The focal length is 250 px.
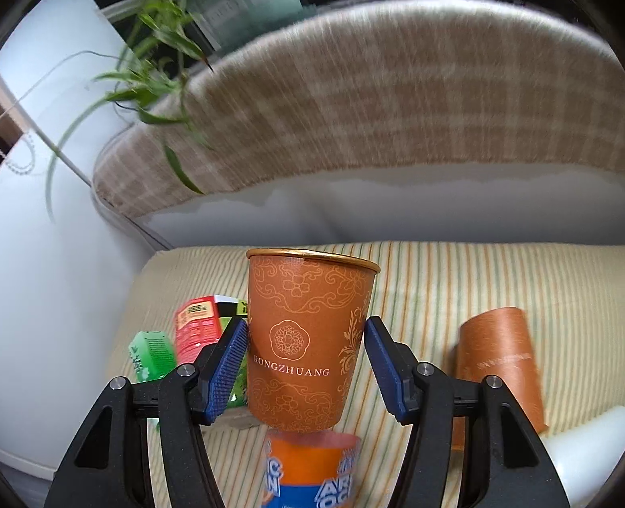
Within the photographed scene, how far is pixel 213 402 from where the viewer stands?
6.2 centimetres

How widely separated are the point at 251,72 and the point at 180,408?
0.652 ft

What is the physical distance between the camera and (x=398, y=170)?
20.2cm

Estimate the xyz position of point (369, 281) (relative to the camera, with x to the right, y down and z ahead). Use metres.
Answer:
(0.026, 0.012, 0.110)

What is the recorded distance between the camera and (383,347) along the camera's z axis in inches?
3.49

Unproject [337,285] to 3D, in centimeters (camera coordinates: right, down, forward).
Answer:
(1.0, 1.2, 9.8)

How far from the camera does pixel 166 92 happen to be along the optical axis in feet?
0.386

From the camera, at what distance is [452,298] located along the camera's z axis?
17.7cm

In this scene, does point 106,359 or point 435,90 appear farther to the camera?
point 106,359

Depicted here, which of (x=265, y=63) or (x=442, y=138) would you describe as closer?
(x=265, y=63)

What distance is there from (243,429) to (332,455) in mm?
116

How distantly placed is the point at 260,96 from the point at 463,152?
0.166 metres

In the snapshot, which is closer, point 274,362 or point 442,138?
point 274,362

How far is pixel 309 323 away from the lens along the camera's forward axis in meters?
0.095

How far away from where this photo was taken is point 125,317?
1.113 ft

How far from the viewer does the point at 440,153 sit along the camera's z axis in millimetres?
168

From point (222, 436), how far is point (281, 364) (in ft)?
0.564

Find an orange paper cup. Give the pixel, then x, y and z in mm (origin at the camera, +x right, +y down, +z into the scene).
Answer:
(309,340), at (-1, 35, 95)
